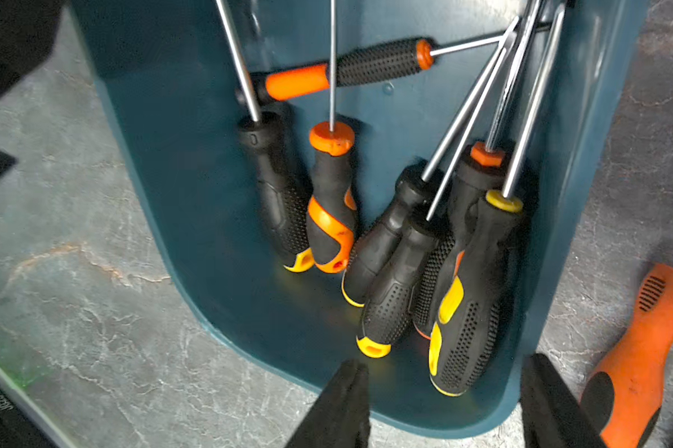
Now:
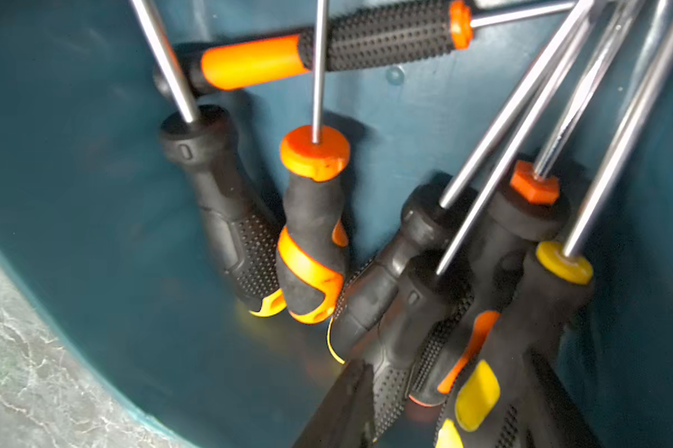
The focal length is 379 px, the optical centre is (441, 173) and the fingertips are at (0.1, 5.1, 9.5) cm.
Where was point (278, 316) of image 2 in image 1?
[307, 272]
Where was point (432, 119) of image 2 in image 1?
[413, 118]
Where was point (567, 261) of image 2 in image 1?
[505, 200]
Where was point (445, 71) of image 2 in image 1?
[419, 85]
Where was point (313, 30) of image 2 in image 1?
[326, 62]
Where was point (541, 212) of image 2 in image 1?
[490, 171]
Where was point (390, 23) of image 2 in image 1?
[376, 55]
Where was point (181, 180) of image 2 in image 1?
[247, 164]
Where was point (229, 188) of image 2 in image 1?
[278, 167]
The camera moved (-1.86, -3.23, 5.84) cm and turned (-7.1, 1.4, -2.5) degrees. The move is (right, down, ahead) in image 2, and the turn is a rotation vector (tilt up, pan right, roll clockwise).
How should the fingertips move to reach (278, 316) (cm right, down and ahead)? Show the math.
Same point in image 1: (307, 272)
Lens distortion: small
With the camera's turn undone = (307, 272) rotated by (7.1, -1.4, 2.5) degrees = (297, 218)
Disparity in y = 218 − 316 = -98 px
Pixels from centre = 218 − 173 = 45 px
Depth = (focal length × move down − pixels from centre × move ahead) ÷ disparity = (379 × (-3.23) − 45 × 5.84) ÷ (-98) = (-1224.17 − 262.8) ÷ (-98) = -1486.97 ÷ (-98) = 15.2 cm
Right of the camera ≈ -6.5 cm
Down from the camera ≈ 5.3 cm
From the fingertips = (right, down, depth) − fingertips = (-6.5, 5.3, 15.2) − (0.1, 5.1, 9.5) = (-6.6, 0.2, 5.7) cm
Between the fingers? no
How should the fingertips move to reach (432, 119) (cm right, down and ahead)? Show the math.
Same point in image 1: (413, 118)
Lens distortion: small
With the camera's turn undone = (413, 118) rotated by (7.1, -1.4, 2.5) degrees = (406, 67)
Disparity in y = 67 − 119 = -52 px
Pixels from centre = 67 − 173 = -106 px
Depth = (focal length × move down − pixels from centre × move ahead) ÷ disparity = (379 × (-3.23) − (-106) × 5.84) ÷ (-52) = (-1224.17 − (-619.04)) ÷ (-52) = -605.13 ÷ (-52) = 11.6 cm
Right of the camera ≈ -0.3 cm
Down from the camera ≈ -1.5 cm
From the fingertips = (right, down, depth) − fingertips = (-0.3, -1.5, 11.6) − (0.1, 5.1, 9.5) = (-0.4, -6.6, 2.1) cm
Between the fingers? no
